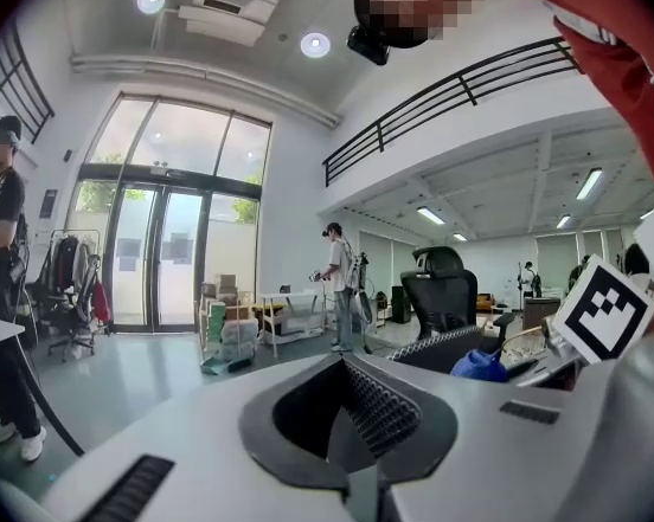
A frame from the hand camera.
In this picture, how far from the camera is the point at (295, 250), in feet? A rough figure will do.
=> 11 feet
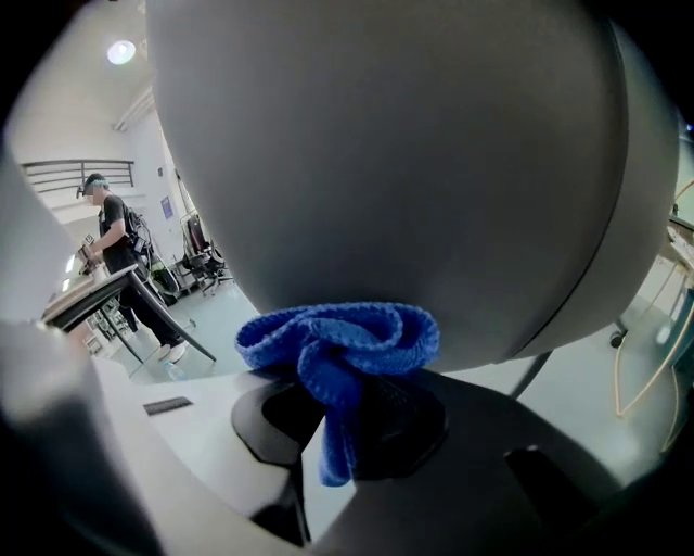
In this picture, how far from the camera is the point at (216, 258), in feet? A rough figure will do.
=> 7 feet
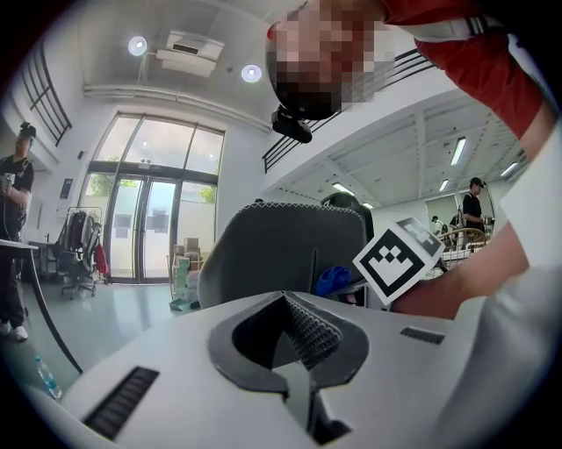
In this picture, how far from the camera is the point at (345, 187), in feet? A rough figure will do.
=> 12 feet
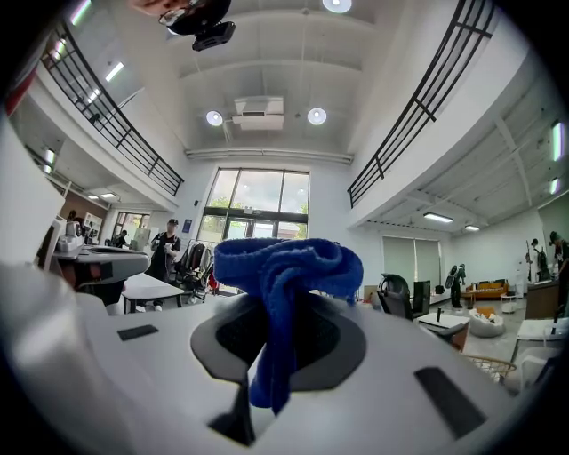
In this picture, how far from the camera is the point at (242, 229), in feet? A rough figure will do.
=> 14 feet
